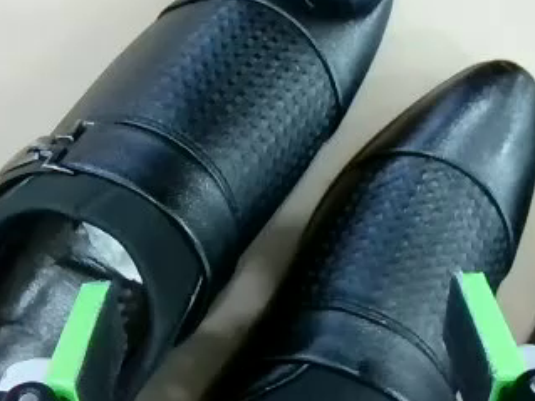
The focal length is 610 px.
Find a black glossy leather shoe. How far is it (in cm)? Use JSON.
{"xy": [146, 193], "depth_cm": 17.0}
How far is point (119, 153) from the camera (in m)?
0.177
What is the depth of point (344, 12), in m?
0.239
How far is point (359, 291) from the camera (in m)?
0.196
